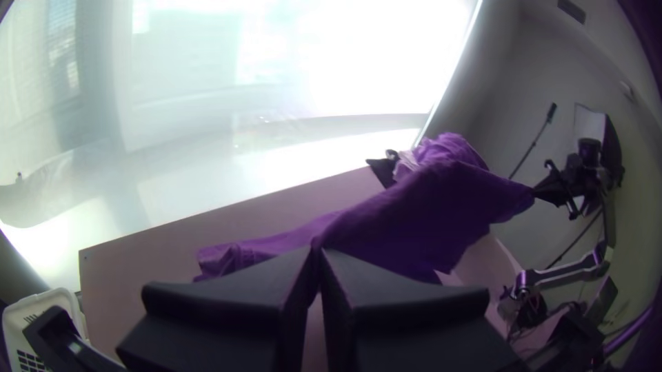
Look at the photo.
Q: How much farther into the scene does point (424,128) lie than point (355,153) in centimeters? Answer in JSON.
A: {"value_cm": 22.2}
Q: please estimate depth for point (337,29)
Measure in centimeters. Answer in JSON.
A: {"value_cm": 51.8}
Q: Between point (152,199) and point (434,105), what's the distance in centimeters? Answer in JSON.
A: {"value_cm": 128.3}
Q: Estimate the distance between the camera and point (434,105). Measure in centimeters. Answer in JSON.
A: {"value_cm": 107.5}
Q: What's the z-distance of point (489,54) from the camera in centimeters? Answer in JSON.
A: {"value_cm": 92.2}
Q: Is distance camera to point (139,145) smaller than 30 cm? Answer in JSON.
A: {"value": false}
Q: How far from the camera would you say point (152,199) is in centimeters? Answer in JSON.
A: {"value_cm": 52.6}
